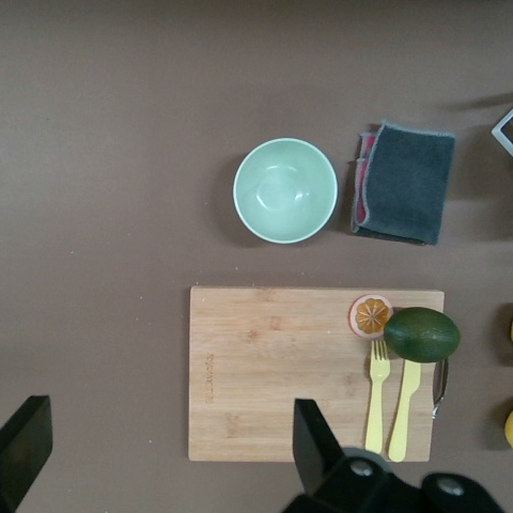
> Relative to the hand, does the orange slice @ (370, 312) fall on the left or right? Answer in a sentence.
Measured against the claw, the orange slice @ (370, 312) lies right.
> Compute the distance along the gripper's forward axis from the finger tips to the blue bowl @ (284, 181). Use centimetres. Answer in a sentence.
Ignoring sideways offset, the blue bowl @ (284, 181) is ahead of the fingertips along the gripper's pointing direction by 36.3 centimetres.
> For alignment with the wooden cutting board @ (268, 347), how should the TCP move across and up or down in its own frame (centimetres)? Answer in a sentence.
The sideways and vertical offset from the gripper's axis to the wooden cutting board @ (268, 347) is 9.9 centimetres to the right and 9.9 centimetres down.
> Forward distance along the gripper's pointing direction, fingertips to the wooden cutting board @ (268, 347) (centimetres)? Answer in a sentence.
For the fingertips to be even with the wooden cutting board @ (268, 347), the arm must advance 36.4 centimetres.
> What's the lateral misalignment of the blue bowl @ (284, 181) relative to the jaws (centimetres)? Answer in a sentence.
Seen from the wrist camera, the blue bowl @ (284, 181) is offset from the fingertips by 11.5 centimetres to the right.
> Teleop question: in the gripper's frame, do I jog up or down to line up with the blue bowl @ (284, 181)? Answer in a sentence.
In the gripper's frame, the vertical direction toward the blue bowl @ (284, 181) is up.
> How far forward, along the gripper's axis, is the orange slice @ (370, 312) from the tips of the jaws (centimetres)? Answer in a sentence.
Along the gripper's pointing direction, the orange slice @ (370, 312) lies ahead of the fingertips by 35.9 centimetres.
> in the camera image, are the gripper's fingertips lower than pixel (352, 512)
No.
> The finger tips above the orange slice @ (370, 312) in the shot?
No.
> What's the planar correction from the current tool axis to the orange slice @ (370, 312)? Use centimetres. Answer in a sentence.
To line the gripper up with the orange slice @ (370, 312) in its own frame, it should move 22.8 centimetres to the right and 5.2 centimetres down.
